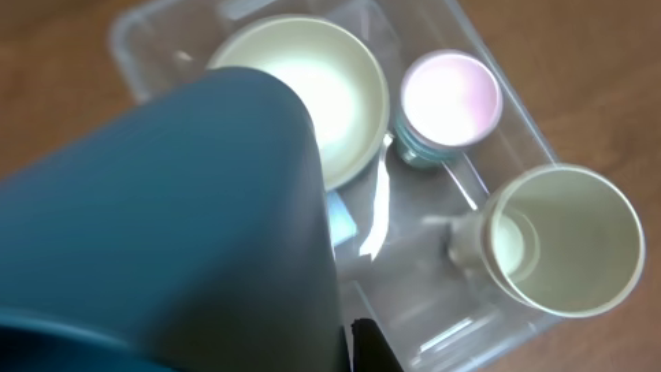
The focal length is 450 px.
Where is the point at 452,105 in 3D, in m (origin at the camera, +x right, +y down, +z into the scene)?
(0.096, -0.063, 0.346)

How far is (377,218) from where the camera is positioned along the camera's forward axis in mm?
476

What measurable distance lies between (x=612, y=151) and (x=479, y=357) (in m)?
0.302

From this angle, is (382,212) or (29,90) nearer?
(382,212)

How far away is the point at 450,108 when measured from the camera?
13.60 inches

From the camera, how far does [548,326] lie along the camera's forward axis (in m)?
0.330

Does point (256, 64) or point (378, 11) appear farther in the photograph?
point (378, 11)

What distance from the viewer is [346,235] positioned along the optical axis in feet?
1.551

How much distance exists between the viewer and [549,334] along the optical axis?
0.452 m

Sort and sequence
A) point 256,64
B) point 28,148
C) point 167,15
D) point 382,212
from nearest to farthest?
point 167,15
point 256,64
point 382,212
point 28,148

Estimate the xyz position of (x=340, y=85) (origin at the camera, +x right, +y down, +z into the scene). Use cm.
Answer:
(1.0, -10.3, 45.6)

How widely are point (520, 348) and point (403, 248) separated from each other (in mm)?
158

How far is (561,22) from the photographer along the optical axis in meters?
0.504

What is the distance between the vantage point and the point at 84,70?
1.726ft

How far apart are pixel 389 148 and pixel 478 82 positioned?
15.4 cm

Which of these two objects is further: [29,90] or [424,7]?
[29,90]

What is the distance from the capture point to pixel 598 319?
0.451m

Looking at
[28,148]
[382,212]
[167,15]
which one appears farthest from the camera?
[28,148]

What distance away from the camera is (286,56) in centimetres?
44.0

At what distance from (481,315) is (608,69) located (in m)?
0.316

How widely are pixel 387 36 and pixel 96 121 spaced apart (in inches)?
13.71

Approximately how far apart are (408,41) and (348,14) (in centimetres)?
8.3

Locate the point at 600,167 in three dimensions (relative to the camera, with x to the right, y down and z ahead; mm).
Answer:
(297, -20, 475)
